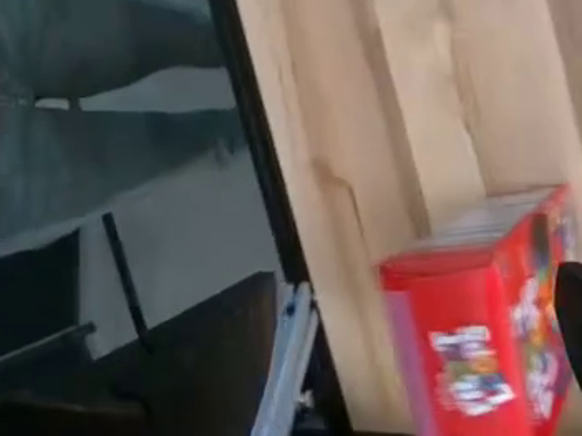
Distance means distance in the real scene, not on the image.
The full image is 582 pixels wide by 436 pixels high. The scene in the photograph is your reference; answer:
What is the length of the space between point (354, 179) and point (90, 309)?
155.3 centimetres

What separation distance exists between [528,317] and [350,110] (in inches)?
6.93

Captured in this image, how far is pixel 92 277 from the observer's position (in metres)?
1.67

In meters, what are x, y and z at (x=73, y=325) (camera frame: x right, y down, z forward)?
(-0.623, 0.312, 1.673)

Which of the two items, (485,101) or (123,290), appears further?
(123,290)

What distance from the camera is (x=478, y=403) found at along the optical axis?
6.48 inches

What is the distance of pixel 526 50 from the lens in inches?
9.57

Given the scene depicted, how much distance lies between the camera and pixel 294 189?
1.150 ft

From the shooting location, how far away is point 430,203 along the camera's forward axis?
11.53 inches

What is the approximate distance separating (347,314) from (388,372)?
0.04 metres

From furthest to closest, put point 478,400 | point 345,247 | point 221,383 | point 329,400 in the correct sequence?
1. point 329,400
2. point 345,247
3. point 478,400
4. point 221,383

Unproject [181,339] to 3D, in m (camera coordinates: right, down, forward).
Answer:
(-0.014, 0.016, 0.076)

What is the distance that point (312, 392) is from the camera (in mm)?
369

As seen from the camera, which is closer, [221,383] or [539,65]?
[221,383]

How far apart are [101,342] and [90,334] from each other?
50mm

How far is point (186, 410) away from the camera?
0.07m

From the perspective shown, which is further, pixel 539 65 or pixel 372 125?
pixel 372 125

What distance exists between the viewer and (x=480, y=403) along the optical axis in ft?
0.54

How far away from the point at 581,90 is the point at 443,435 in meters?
0.17

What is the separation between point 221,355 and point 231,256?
1292 mm

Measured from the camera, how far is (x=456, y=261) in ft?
0.54

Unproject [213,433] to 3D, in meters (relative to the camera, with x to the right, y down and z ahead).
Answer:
(-0.011, 0.030, 0.079)

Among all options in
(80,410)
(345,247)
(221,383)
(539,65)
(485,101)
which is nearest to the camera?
(80,410)
